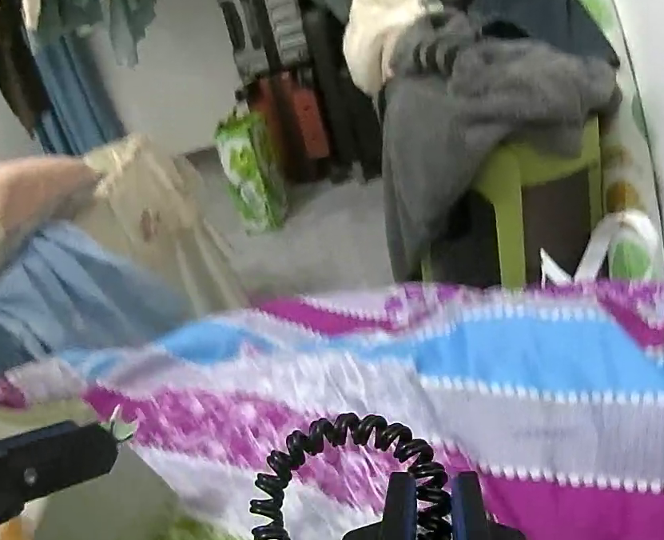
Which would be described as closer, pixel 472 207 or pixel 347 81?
pixel 472 207

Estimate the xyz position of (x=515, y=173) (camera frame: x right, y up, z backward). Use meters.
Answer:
(0.238, 0.135, -0.616)

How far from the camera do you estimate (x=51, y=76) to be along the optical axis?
6.716 feet

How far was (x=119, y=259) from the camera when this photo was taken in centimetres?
65.7

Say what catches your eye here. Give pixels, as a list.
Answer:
- black coil tie (343,466)

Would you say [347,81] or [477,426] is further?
[347,81]

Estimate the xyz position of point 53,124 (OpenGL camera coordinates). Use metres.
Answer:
(-1.480, 0.813, -2.213)

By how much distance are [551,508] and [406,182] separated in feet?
1.84

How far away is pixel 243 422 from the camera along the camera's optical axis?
1.156 ft

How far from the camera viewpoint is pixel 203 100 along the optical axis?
7.481ft

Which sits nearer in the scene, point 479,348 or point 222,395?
point 479,348

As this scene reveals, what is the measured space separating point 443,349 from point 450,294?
151 mm

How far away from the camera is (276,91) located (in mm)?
1592

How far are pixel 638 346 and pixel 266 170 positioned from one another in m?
1.35

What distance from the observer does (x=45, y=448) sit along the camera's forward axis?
0.14 m

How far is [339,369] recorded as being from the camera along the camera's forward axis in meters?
0.36

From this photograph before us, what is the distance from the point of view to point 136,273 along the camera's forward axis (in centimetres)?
67.5

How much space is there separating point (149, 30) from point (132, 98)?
38.8 cm
